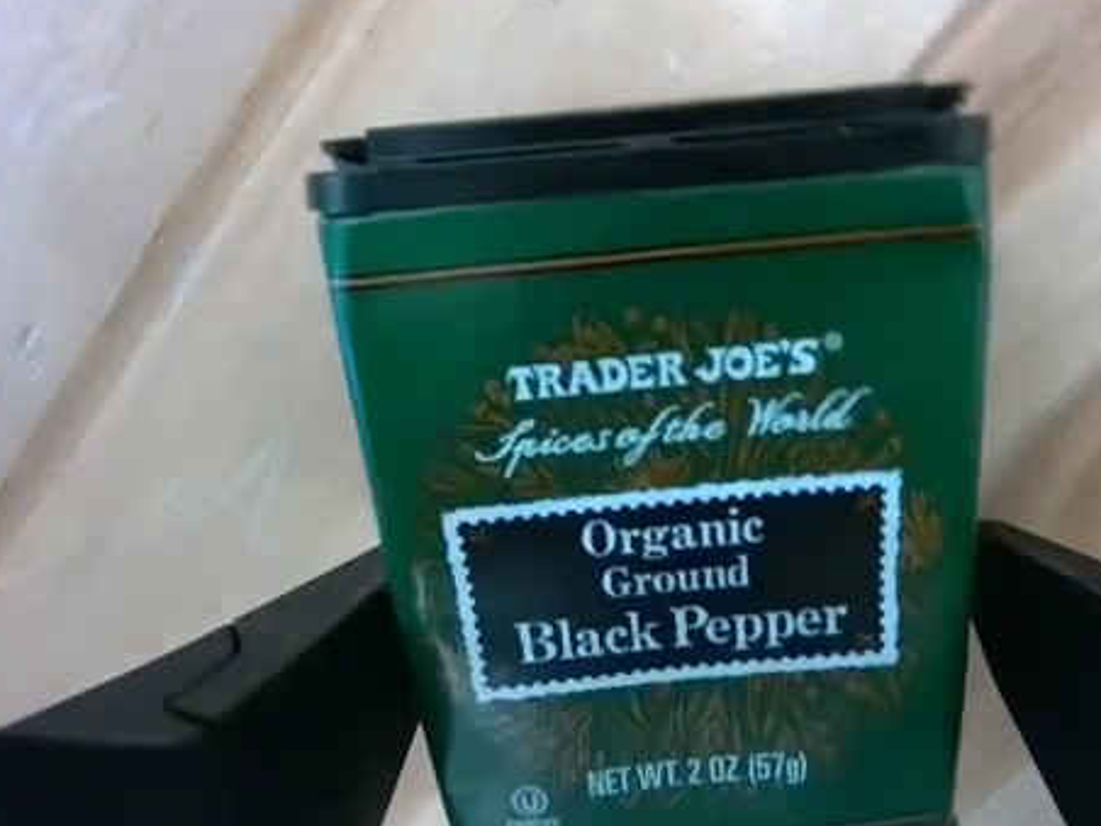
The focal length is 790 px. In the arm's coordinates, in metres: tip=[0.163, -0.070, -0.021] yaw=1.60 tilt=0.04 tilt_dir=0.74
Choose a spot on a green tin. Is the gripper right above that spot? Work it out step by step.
Green tin: at (661, 291)
Spot straight below the gripper: (710, 555)
Gap right in the image ≈ -0.009 m
Gap up in the image ≈ 0.044 m
Image right, in the arm's axes = (cos(yaw), sin(yaw)) = (cos(1.60), sin(1.60)) = (-0.029, 1.000)
Image up, in the arm's axes = (-sin(yaw), cos(yaw)) = (-1.000, -0.029)
Move = gap right × image right + gap up × image up = -0.009 × (-0.029, 1.000) + 0.044 × (-1.000, -0.029) = (-0.044, -0.010) m
New position = tip + move = (0.163, -0.070) + (-0.044, -0.010) = (0.119, -0.080) m
Distance to move = √((-0.044)² + (-0.010)²) = 0.045 m
Lined up (within 0.02 m)? 0.045 ≥ 0.02, so no
